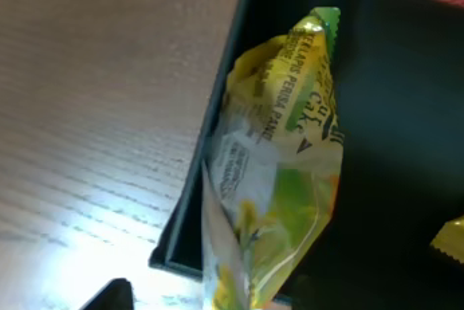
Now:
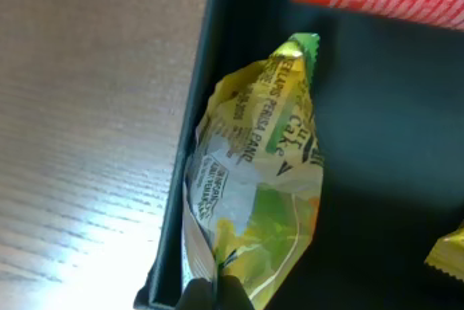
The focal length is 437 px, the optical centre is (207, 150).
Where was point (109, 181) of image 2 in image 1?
[118, 145]
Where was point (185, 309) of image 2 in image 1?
on the gripper
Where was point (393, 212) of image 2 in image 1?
[401, 195]
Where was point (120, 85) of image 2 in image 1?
[137, 47]
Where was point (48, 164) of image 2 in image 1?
[58, 124]
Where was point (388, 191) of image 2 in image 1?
[398, 173]
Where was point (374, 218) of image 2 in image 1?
[382, 199]
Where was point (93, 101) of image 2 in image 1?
[108, 62]
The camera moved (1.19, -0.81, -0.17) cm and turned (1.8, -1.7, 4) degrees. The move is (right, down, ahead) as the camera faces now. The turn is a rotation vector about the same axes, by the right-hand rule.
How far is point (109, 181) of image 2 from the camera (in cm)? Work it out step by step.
In image 1: (118, 145)
Lens distortion: small
Corrected for the turn = (118, 145) rotated by (-1.8, 1.7, -4) degrees = (132, 164)
Shift in x = 132 − 109 = 23 px
Pixels from centre = 132 − 207 = -75 px
Depth = (focal length × move right − pixels from centre × move ahead) / shift = (437 × 1.19 − (-75) × (-0.17)) / 23 = (520.03 − 12.75) / 23 = 507.28 / 23 = 22.1 cm
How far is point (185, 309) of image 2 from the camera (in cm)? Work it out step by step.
In image 1: it moves with the camera, so can't triangulate
Depth ≈ 7.8 cm
